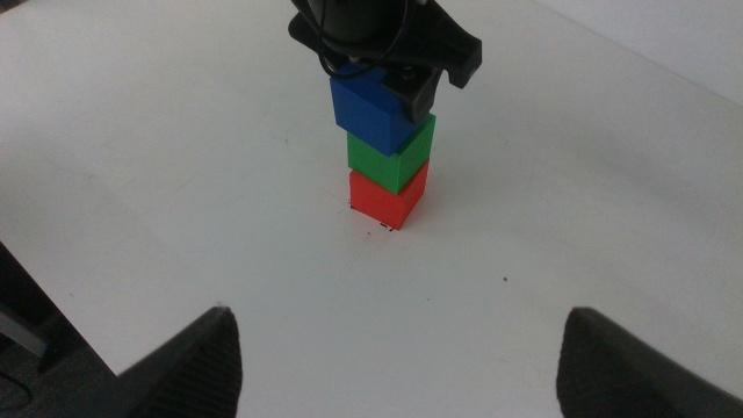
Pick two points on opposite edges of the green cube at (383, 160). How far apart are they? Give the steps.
Real span: about 6.5 cm
Opposite edges: (352, 168), (429, 150)
Span in the image = sqrt((429 - 352)^2 + (168 - 150)^2) = 79 px
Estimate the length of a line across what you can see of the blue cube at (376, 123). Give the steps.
Real span: about 6.0 cm
Opposite edges: (350, 80), (394, 152)
Span in the image = sqrt((394 - 350)^2 + (152 - 80)^2) = 84 px
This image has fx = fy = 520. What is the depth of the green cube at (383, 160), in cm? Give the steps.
Distance = focal length * real span / span in the image = 520 * 6.5 / 79 = 42.8 cm
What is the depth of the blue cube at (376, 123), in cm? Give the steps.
Distance = focal length * real span / span in the image = 520 * 6.0 / 84 = 37.1 cm
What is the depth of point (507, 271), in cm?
44.7
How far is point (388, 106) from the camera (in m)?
0.330
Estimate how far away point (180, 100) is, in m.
0.545
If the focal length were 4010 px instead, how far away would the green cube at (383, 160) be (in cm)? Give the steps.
Distance = focal length * real span / span in the image = 4010 * 6.5 / 79 = 329.9 cm
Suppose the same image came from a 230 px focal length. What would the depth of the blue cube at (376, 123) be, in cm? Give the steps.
Distance = focal length * real span / span in the image = 230 * 6.0 / 84 = 16.4 cm
